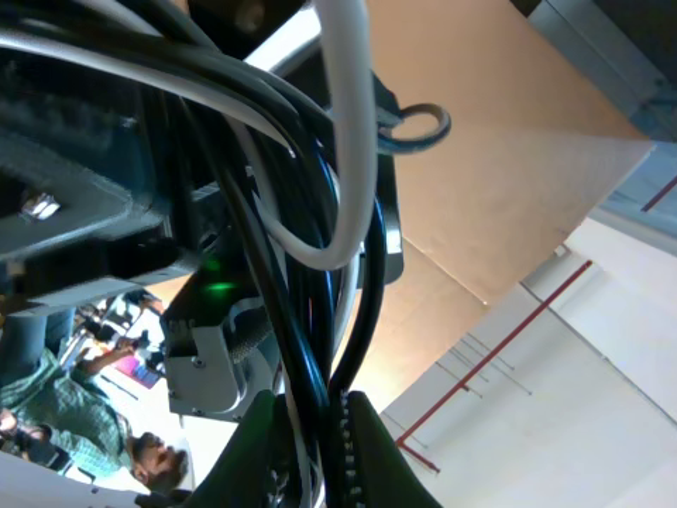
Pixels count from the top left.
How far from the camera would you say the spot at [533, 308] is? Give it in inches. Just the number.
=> 126.6
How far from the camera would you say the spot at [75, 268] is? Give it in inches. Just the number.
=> 4.9
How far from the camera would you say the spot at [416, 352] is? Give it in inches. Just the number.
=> 38.5
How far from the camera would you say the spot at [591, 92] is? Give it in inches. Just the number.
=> 31.8
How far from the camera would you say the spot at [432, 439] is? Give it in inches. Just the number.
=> 141.5
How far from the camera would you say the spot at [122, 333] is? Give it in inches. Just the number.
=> 90.1
